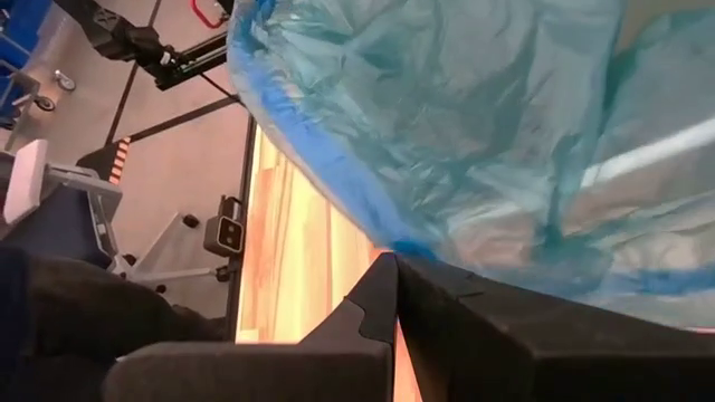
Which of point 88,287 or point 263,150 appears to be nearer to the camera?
point 263,150

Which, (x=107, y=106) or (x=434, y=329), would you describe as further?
(x=107, y=106)

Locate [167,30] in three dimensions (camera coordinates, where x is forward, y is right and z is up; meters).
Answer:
(2.680, -1.439, 1.289)

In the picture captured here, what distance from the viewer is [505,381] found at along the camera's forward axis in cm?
4.6

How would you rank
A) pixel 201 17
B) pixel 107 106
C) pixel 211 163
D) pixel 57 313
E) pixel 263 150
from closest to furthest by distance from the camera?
pixel 263 150, pixel 57 313, pixel 211 163, pixel 201 17, pixel 107 106

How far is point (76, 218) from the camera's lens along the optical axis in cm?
112.7

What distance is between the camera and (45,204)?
1.105 m

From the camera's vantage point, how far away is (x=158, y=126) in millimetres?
2236

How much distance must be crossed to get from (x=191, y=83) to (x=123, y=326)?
1857mm

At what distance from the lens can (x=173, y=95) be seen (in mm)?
2327

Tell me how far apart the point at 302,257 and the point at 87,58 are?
12.674 feet

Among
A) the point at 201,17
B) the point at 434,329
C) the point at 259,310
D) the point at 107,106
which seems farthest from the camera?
the point at 107,106

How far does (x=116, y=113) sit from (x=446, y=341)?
3116 mm

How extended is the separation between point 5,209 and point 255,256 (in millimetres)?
916

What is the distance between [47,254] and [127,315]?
36.1cm

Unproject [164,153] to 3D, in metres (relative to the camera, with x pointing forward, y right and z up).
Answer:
(2.080, -1.126, 0.287)

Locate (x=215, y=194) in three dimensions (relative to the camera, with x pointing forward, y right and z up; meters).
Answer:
(1.739, -0.696, 0.040)

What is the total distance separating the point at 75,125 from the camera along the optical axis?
276.0cm

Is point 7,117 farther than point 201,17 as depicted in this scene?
Yes

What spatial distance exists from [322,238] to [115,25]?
0.600m

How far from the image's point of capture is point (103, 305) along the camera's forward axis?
32.67 inches

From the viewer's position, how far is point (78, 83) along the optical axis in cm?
308.1

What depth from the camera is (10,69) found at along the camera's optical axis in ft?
9.498
